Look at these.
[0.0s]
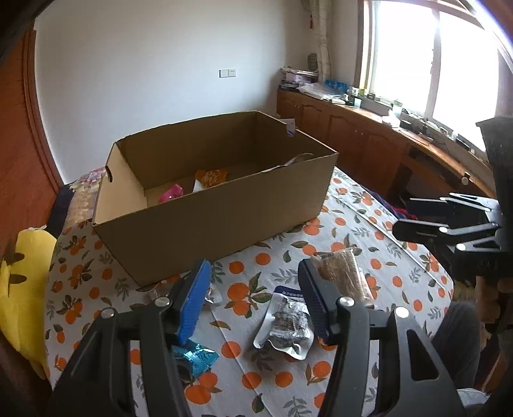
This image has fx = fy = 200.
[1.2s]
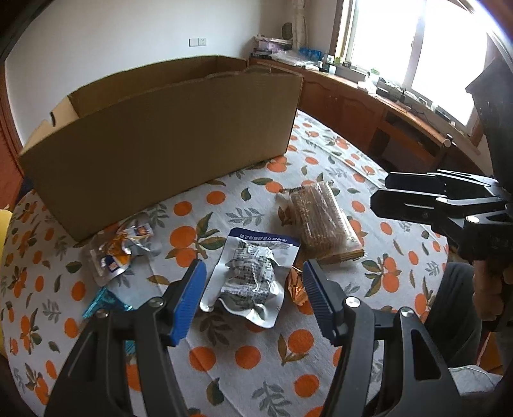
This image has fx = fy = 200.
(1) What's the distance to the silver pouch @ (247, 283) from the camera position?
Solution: Approximately 13.7 cm.
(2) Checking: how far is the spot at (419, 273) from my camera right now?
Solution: About 17.1 cm from the camera.
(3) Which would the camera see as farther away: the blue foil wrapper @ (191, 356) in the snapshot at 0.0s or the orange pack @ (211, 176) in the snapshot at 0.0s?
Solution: The orange pack is deeper.
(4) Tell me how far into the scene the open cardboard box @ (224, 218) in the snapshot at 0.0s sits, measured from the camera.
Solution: Maybe 21.0 cm.
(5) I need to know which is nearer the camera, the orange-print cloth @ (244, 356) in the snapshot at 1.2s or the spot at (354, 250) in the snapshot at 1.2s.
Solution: Looks like the orange-print cloth @ (244, 356) in the snapshot at 1.2s.
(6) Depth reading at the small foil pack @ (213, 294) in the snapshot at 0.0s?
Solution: It's about 21.6 cm away.
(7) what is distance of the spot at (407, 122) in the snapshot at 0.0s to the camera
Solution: I'd estimate 105.4 cm.
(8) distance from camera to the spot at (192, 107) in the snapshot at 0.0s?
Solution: Maybe 165.4 cm.
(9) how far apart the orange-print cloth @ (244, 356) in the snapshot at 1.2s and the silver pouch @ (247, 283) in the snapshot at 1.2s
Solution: About 5.8 cm.
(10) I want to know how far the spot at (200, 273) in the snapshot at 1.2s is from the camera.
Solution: Its depth is about 10.5 cm.
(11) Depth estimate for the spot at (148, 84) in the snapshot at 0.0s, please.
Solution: The camera is 129.5 cm from the spot at (148, 84) in the snapshot at 0.0s.
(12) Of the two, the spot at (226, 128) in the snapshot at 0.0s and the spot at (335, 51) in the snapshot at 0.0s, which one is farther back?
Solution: I'd go with the spot at (335, 51) in the snapshot at 0.0s.
